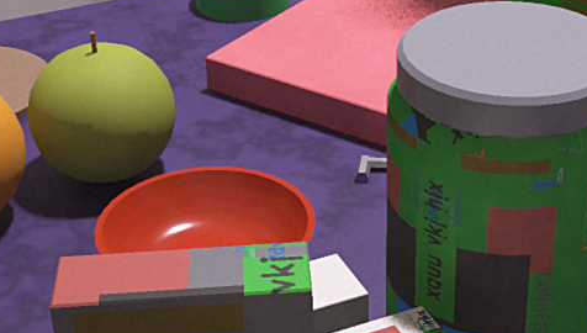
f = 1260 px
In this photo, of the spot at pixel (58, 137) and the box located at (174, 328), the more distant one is the spot at pixel (58, 137).
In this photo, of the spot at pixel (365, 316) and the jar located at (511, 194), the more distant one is the spot at pixel (365, 316).
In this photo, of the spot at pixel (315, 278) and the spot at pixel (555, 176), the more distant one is the spot at pixel (315, 278).
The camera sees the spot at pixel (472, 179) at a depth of 39.9 cm.
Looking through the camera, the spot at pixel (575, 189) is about 40.1 cm away.
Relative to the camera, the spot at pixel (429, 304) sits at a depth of 43.5 cm.
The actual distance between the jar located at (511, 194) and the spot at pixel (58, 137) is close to 26.2 cm.
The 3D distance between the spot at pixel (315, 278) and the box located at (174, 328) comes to 8.5 cm.
